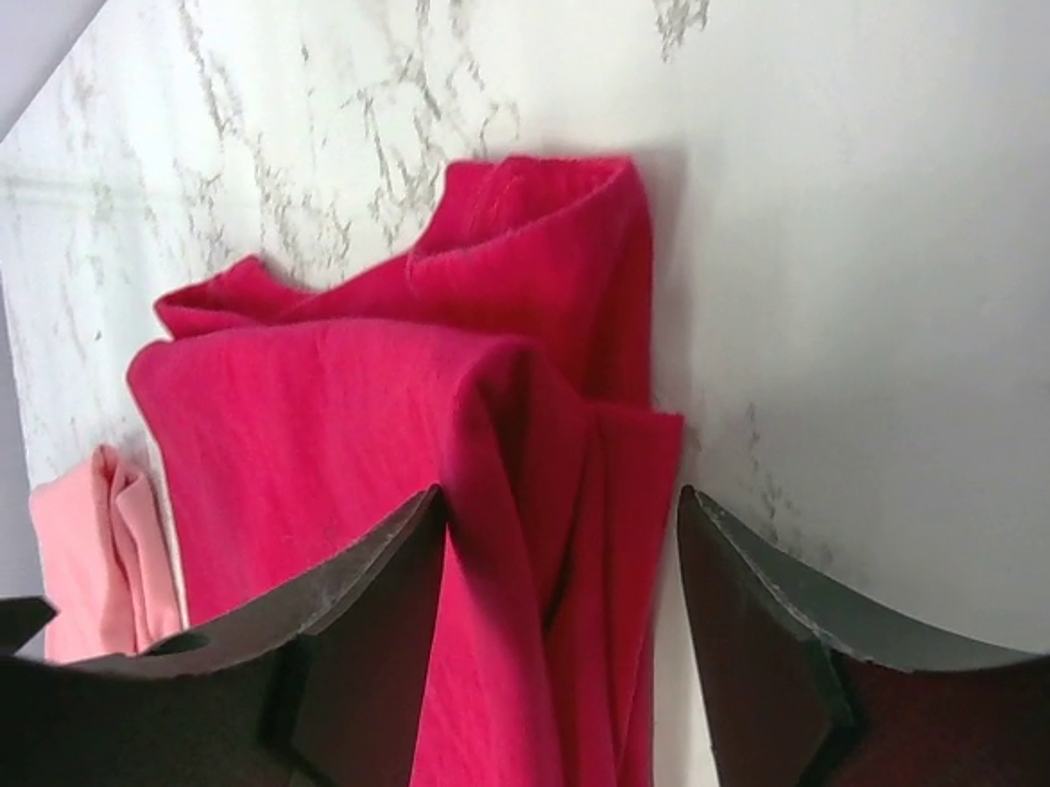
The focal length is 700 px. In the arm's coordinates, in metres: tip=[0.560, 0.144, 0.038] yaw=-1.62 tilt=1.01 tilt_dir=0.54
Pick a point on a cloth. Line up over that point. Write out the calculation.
Cloth: pixel (475, 364)
Going straight down, the gripper lands at: (561, 508)
Gap right in the picture ≈ -0.003 m
Gap up in the picture ≈ 0.031 m
Picture right, in the arm's axes = (cos(yaw), sin(yaw)) = (cos(-1.62), sin(-1.62)) = (-0.049, -0.999)
Picture up, in the arm's axes = (-sin(yaw), cos(yaw)) = (0.999, -0.049)
Move = gap right · picture right + gap up · picture up = -0.003 · (-0.049, -0.999) + 0.031 · (0.999, -0.049) = (0.031, 0.001) m
Target = tip + move = (0.560, 0.144) + (0.031, 0.001) = (0.591, 0.145) m
Distance to move = √(0.031² + 0.001²) = 0.031 m
Lined up to begin with (within 0.02 m)? 0.031 ≥ 0.02, so no
